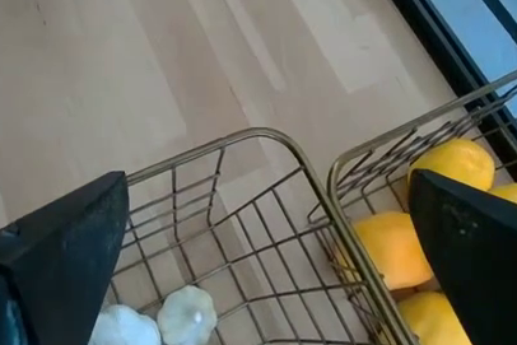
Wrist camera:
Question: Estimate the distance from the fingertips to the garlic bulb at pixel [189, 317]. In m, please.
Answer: It's 0.185 m.

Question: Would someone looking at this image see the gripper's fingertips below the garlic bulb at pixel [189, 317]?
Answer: No.

